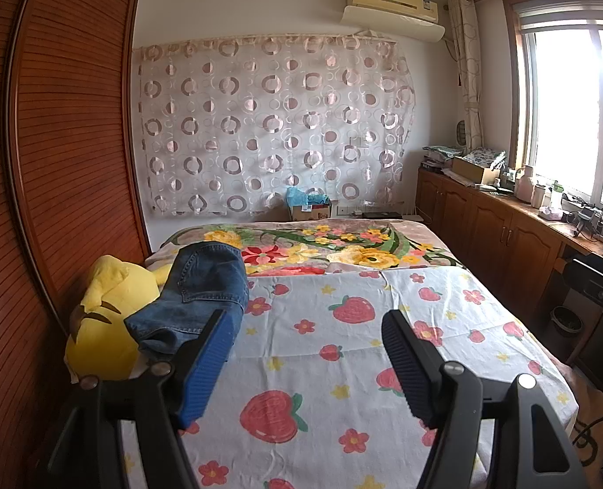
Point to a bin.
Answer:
[568, 322]

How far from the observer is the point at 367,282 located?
547 mm

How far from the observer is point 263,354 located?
0.38m

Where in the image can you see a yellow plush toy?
[105,318]

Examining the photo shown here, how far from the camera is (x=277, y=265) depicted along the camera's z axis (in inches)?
45.48

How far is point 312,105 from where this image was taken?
189.2 centimetres

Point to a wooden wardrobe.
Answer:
(48, 172)

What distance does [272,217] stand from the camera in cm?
223.6

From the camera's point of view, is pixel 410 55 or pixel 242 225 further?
pixel 410 55

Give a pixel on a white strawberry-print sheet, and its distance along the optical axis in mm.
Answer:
[355,370], 348 mm

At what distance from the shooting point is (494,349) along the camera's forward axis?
13.57 inches

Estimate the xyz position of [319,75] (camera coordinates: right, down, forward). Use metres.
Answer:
(0.132, -1.301, 1.790)

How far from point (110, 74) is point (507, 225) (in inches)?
84.85

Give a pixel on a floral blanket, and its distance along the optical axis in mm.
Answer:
(333, 247), 1311 mm

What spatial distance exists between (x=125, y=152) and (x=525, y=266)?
2115 mm

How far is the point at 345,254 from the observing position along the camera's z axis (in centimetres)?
125.8

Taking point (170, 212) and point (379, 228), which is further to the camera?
point (170, 212)

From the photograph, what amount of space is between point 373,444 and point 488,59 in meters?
2.55

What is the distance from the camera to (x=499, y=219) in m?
1.32

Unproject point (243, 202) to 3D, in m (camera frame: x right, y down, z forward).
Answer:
(-0.474, -0.341, 2.151)

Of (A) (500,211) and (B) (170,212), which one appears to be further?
(B) (170,212)

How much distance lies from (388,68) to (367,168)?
902 millimetres
